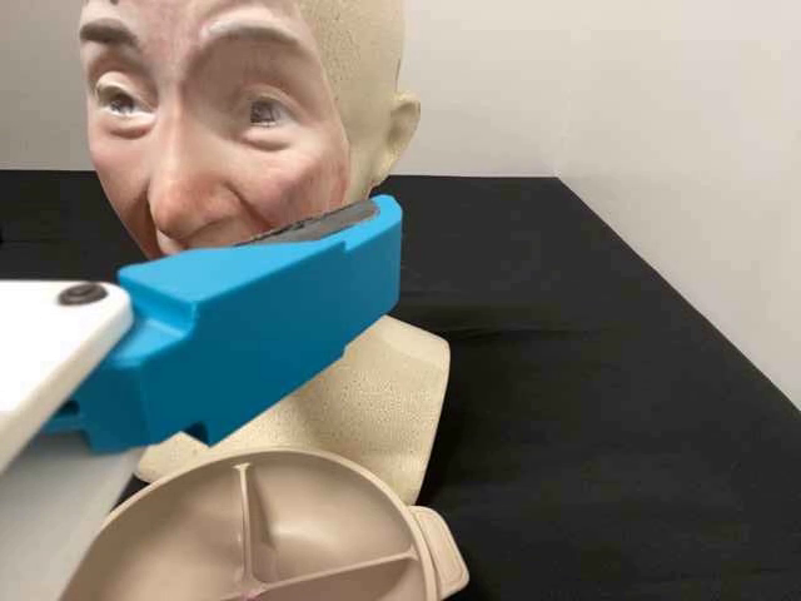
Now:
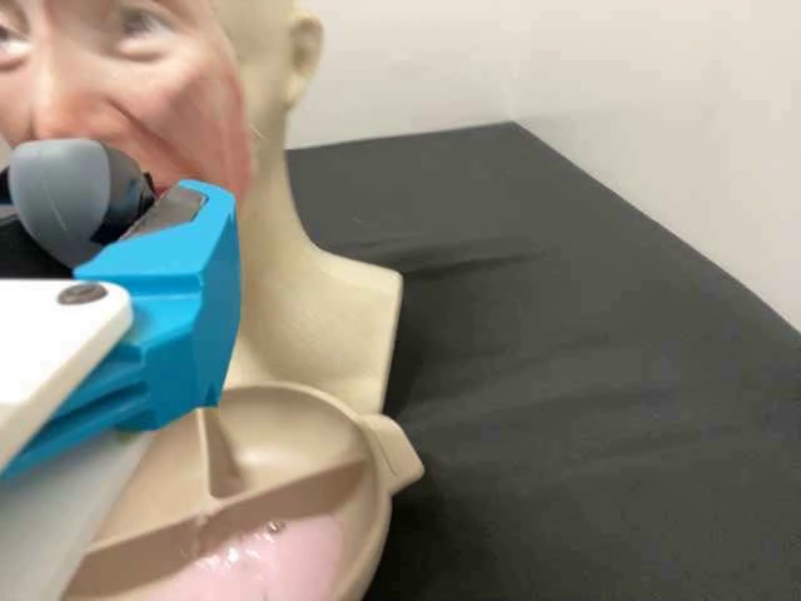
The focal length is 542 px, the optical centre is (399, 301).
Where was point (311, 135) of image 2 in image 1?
hidden
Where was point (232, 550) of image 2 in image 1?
out of view
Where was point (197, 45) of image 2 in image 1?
[318, 138]
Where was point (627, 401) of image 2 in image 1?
[678, 517]
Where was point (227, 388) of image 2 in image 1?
[271, 449]
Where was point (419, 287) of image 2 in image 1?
[462, 352]
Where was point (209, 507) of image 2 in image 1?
[251, 590]
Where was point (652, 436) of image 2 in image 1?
[704, 562]
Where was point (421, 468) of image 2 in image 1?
[467, 575]
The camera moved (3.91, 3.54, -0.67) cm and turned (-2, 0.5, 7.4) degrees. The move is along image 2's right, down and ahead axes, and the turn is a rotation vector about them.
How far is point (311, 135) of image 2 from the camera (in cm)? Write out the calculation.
Match in image 1: hidden, so can't triangulate
Depth by eye ≈ 104.6 cm
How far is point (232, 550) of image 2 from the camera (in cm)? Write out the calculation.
Match in image 1: out of view, so can't triangulate
Depth by eye ≈ 29.0 cm
